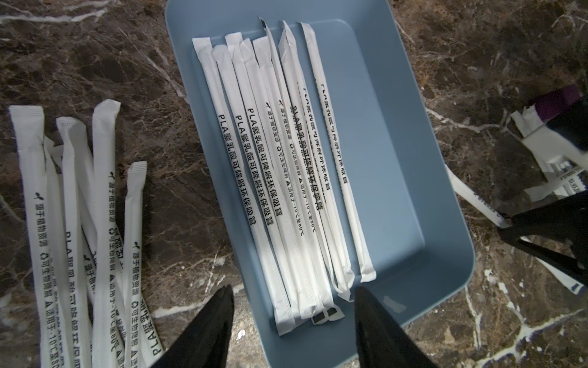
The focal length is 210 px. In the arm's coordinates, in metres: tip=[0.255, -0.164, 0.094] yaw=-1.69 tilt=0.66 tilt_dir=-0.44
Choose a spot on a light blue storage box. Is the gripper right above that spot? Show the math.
Light blue storage box: at (397, 159)
Going straight down, the gripper lands at: (267, 259)
Offset right in the image ≈ 0.136 m
Offset up in the image ≈ 0.086 m
Image right, in the arm's axes = (cos(yaw), sin(yaw)) = (cos(-1.69), sin(-1.69)) = (-0.119, -0.993)
Image up, in the arm's axes = (-sin(yaw), cos(yaw)) = (0.993, -0.119)
Move = offset right · image right + offset up · image up = 0.136 · (-0.119, -0.993) + 0.086 · (0.993, -0.119) = (0.069, -0.145) m
Goal = tip + move = (0.255, -0.164) + (0.069, -0.145) = (0.324, -0.309) m
Distance to move = √(0.069² + (-0.145)²) = 0.161 m
Lined up (within 0.02 m)? 0.161 ≥ 0.02, so no
